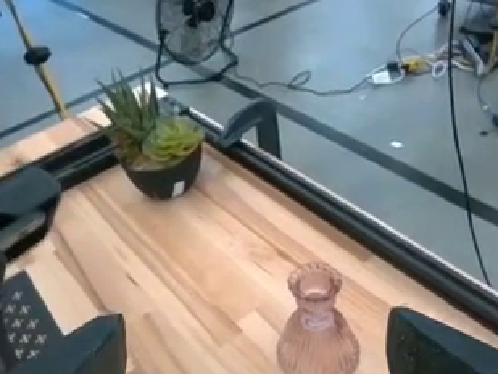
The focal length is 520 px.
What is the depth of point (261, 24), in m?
3.267
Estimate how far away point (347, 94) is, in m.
2.479
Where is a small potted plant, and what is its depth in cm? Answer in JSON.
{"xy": [157, 139], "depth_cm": 60.8}
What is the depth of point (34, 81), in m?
3.117
